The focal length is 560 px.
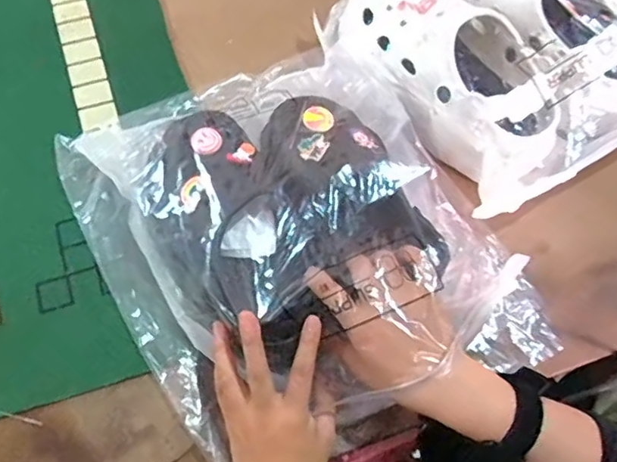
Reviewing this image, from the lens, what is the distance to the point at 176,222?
0.48 meters

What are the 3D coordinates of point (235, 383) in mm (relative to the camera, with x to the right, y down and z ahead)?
(-59, 122, 436)

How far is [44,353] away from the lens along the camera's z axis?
473mm

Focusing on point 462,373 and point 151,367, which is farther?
point 151,367

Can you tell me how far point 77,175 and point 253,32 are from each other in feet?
0.87

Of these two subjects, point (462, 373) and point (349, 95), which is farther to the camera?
point (349, 95)

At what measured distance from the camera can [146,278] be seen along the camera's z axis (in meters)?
0.50

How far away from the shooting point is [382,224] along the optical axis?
0.45 meters

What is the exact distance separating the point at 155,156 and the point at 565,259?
1.303 feet

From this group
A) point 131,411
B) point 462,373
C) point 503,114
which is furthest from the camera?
point 503,114

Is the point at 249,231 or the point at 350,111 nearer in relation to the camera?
the point at 249,231

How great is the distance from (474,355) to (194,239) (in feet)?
0.89

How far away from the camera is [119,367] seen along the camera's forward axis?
0.47m

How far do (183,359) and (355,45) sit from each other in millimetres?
367

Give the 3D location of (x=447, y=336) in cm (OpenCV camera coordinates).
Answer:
(10.1, 7.7, 40.8)

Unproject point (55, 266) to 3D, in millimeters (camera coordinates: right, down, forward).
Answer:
(-234, 33, 508)

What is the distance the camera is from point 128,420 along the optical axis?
0.45 meters

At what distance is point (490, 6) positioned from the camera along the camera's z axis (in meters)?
0.59

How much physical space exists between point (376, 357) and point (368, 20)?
364 mm

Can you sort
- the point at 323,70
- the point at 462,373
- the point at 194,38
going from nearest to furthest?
1. the point at 462,373
2. the point at 323,70
3. the point at 194,38

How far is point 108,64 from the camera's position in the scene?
24.24 inches

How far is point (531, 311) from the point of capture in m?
0.53

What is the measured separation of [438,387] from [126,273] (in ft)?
0.95
